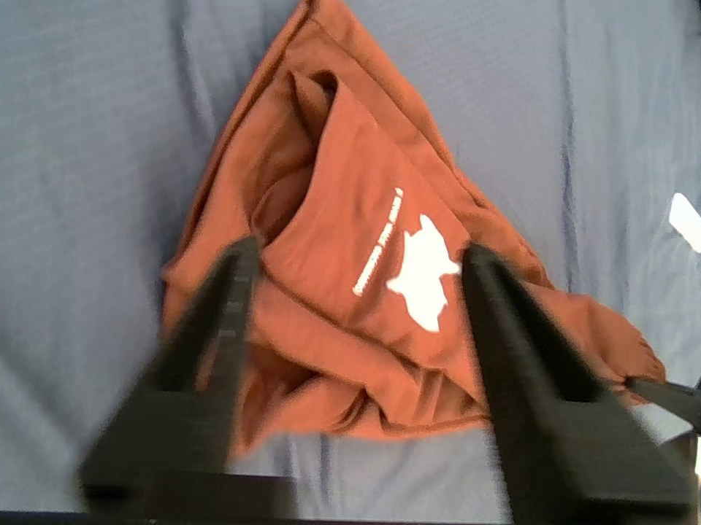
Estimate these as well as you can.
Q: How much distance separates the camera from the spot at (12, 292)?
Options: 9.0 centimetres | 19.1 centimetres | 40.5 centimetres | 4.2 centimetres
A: 19.1 centimetres
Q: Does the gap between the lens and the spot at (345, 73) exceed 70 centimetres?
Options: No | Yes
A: No
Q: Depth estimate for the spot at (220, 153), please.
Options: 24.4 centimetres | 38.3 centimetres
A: 24.4 centimetres
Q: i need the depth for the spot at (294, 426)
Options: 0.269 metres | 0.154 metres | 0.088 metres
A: 0.269 metres
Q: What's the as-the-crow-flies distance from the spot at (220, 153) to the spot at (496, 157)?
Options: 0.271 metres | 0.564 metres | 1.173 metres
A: 0.271 metres
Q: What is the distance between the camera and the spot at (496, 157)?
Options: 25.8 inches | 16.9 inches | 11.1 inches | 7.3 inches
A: 16.9 inches
